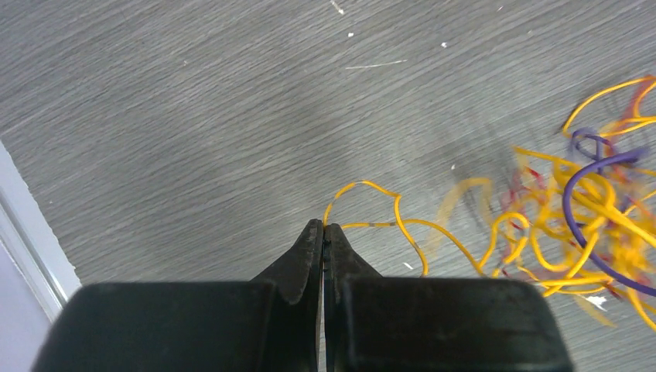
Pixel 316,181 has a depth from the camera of 216 millimeters.
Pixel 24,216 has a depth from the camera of 249 millimeters.
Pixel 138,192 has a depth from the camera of 226 millimeters.
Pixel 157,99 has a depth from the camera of 215 millimeters.
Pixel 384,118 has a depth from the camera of 206 millimeters.
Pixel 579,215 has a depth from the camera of 194 millimeters.
